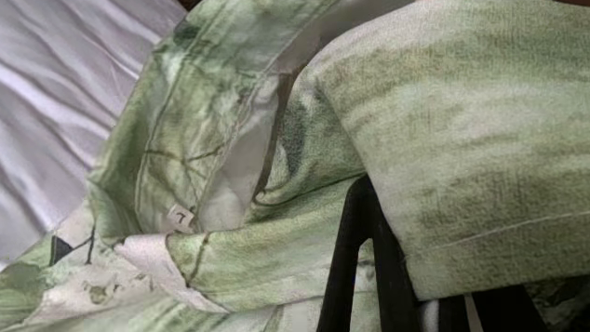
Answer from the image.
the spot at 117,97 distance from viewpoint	63.7 centimeters
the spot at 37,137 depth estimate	54.4 centimeters
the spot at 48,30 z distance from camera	66.2 centimeters
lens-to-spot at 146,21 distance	76.9 centimeters
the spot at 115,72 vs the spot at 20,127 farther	the spot at 115,72
